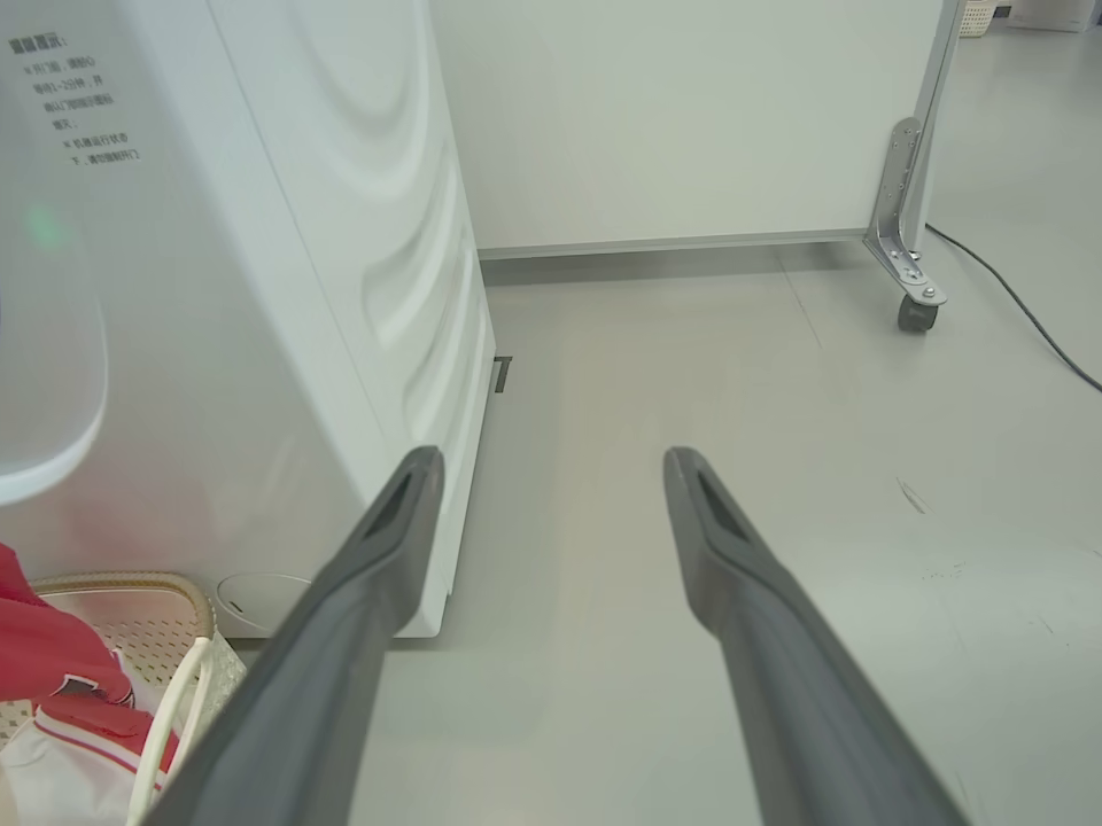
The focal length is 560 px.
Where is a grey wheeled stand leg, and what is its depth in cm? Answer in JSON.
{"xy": [922, 302], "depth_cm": 68.8}
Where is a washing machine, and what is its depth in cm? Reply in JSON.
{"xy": [181, 340], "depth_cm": 26.4}
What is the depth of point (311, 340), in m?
0.290
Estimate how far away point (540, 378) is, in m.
0.765
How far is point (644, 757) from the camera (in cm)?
41.2
